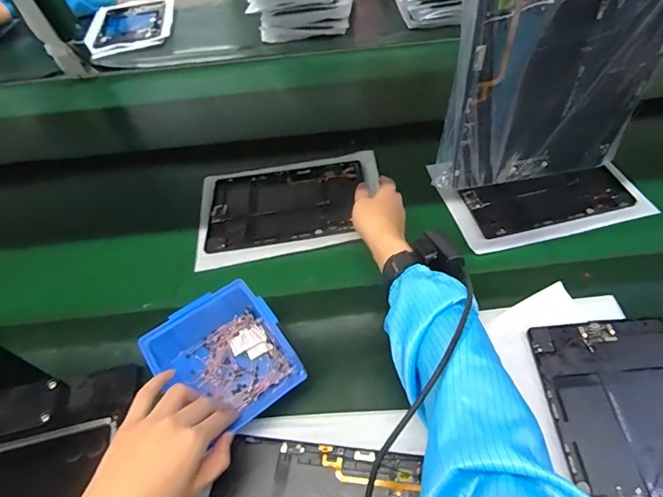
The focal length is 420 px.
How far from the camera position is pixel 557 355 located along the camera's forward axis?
44.4cm

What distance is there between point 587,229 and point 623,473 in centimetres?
31.3

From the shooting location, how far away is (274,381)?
47.5cm

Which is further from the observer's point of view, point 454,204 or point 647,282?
point 454,204

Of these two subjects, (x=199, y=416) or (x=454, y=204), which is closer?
(x=199, y=416)

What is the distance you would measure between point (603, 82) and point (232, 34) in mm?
937

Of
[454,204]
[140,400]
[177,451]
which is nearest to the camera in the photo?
[177,451]

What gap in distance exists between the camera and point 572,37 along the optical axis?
0.29 meters

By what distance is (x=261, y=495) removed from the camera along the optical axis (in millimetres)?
415

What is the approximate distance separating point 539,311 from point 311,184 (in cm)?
38.0

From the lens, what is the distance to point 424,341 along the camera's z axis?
14.08 inches

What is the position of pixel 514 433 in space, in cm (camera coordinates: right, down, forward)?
(11.7, 11.8, 26.1)

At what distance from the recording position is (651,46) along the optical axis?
0.30 meters

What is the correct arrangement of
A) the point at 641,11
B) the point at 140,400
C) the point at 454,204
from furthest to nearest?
the point at 454,204
the point at 140,400
the point at 641,11

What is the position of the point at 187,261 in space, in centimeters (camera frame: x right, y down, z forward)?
(-19.6, 1.8, 60.6)

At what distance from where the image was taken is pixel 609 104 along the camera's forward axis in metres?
0.34

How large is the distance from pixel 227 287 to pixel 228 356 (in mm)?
79

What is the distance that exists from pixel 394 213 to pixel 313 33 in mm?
676

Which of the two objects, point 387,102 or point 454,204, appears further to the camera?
point 387,102

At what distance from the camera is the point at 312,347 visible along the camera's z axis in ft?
1.65

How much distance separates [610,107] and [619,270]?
0.836 feet

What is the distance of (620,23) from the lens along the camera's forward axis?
0.28 m

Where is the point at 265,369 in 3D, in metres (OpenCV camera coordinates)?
(-0.073, 0.136, 0.488)
